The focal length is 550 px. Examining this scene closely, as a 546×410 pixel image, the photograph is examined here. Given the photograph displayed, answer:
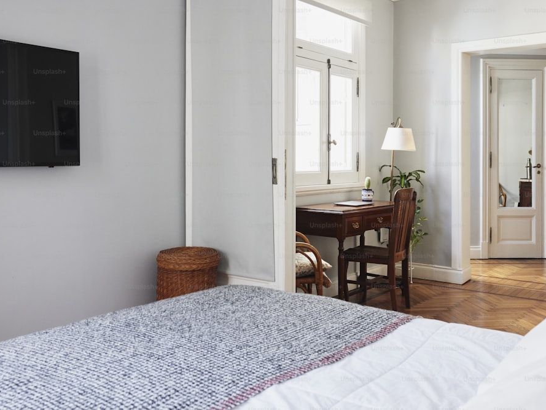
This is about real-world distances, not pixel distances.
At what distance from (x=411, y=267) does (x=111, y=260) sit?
125 inches

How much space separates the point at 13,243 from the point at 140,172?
2.89 ft

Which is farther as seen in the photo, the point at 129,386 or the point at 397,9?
the point at 397,9

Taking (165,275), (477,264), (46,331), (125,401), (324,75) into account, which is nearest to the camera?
(125,401)

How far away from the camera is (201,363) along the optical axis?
1287 mm

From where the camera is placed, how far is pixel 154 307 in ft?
5.93

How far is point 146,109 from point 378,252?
210 centimetres

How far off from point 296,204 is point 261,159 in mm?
1131

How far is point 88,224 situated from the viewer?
10.1 feet

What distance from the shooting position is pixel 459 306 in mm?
4437

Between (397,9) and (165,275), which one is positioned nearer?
(165,275)

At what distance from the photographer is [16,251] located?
9.01 feet

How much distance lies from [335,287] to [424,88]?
6.84ft

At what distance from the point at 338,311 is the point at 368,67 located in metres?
3.83

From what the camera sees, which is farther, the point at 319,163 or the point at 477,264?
the point at 477,264

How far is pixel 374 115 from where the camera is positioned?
5.29m

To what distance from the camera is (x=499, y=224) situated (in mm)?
6588

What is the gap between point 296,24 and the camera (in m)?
4.45

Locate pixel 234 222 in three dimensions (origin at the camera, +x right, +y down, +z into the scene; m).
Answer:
(-0.24, 0.11, 3.49)

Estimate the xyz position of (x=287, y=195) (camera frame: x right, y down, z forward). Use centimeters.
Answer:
(9, -5, 330)

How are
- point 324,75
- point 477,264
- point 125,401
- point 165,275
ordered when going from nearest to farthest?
point 125,401 → point 165,275 → point 324,75 → point 477,264

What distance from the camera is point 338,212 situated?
4109 millimetres

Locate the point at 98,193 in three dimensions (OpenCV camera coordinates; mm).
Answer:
(-985, -66, 3116)
